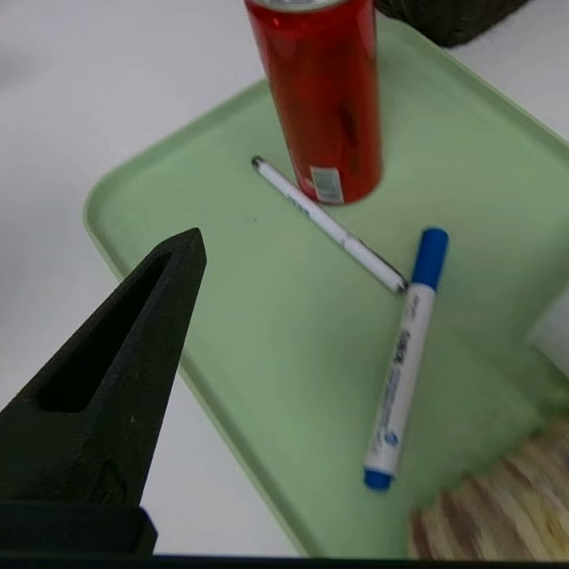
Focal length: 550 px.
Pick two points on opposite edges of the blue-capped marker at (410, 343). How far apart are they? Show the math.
Physical size ≈ 14.5 cm
Edges: (375, 489), (439, 228)
Size in the image = sqrt((439 - 375)^2 + (489 - 228)^2) = 269 px
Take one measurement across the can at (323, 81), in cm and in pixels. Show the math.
Physical size ≈ 5.3 cm
Edges: (269, 84), (377, 79)
Size in the image = sqrt((377 - 269)^2 + (84 - 79)^2) = 108 px
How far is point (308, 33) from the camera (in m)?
0.228
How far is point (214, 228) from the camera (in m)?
0.347
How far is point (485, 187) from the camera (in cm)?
34.7
